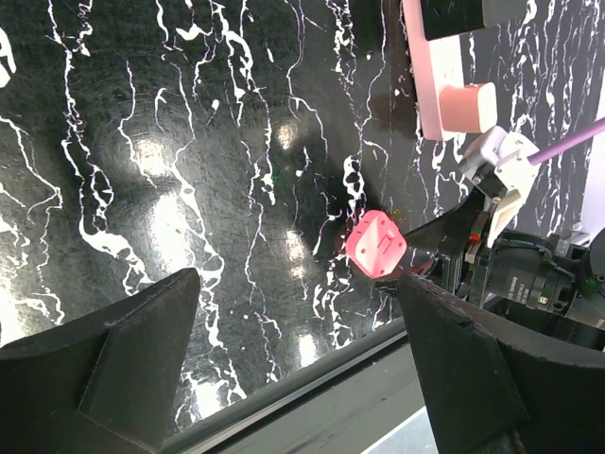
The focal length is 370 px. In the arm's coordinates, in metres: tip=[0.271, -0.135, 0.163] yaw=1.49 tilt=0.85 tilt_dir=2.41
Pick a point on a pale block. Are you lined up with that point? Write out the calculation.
Pale block: pixel (469, 107)
Going straight down, the gripper lands at: (183, 217)
Error right in the image ≈ 0.248 m
Error up in the image ≈ 0.089 m
Image right, in the arm's axes = (cos(yaw), sin(yaw)) = (cos(1.49), sin(1.49)) = (0.081, 0.997)
Image up, in the arm's axes = (-sin(yaw), cos(yaw)) = (-0.997, 0.081)
Move = error right × image right + error up × image up = 0.248 × (0.081, 0.997) + 0.089 × (-0.997, 0.081) = (-0.069, 0.254) m
New position = tip + move = (0.271, -0.135) + (-0.069, 0.254) = (0.202, 0.119) m
Distance to move = √((-0.069)² + 0.254²) = 0.263 m
Lined up (within 0.02 m)? 0.263 ≥ 0.02, so no
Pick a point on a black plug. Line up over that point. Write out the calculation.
Black plug: pixel (454, 14)
Going straight down, the gripper lands at: (183, 217)
Error right in the image ≈ 0.207 m
Error up in the image ≈ 0.158 m
Image right, in the arm's axes = (cos(yaw), sin(yaw)) = (cos(1.49), sin(1.49)) = (0.081, 0.997)
Image up, in the arm's axes = (-sin(yaw), cos(yaw)) = (-0.997, 0.081)
Move = error right × image right + error up × image up = 0.207 × (0.081, 0.997) + 0.158 × (-0.997, 0.081) = (-0.141, 0.219) m
New position = tip + move = (0.271, -0.135) + (-0.141, 0.219) = (0.130, 0.084) m
Distance to move = √((-0.141)² + 0.219²) = 0.260 m
Lined up already (within 0.02 m)? 0.260 ≥ 0.02, so no
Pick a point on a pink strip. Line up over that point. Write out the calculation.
Pink strip: pixel (429, 85)
Going straight down, the gripper lands at: (183, 217)
Error right in the image ≈ 0.239 m
Error up in the image ≈ 0.112 m
Image right, in the arm's axes = (cos(yaw), sin(yaw)) = (cos(1.49), sin(1.49)) = (0.081, 0.997)
Image up, in the arm's axes = (-sin(yaw), cos(yaw)) = (-0.997, 0.081)
Move = error right × image right + error up × image up = 0.239 × (0.081, 0.997) + 0.112 × (-0.997, 0.081) = (-0.092, 0.247) m
New position = tip + move = (0.271, -0.135) + (-0.092, 0.247) = (0.179, 0.112) m
Distance to move = √((-0.092)² + 0.247²) = 0.264 m
Lined up already (within 0.02 m)? 0.264 ≥ 0.02, so no
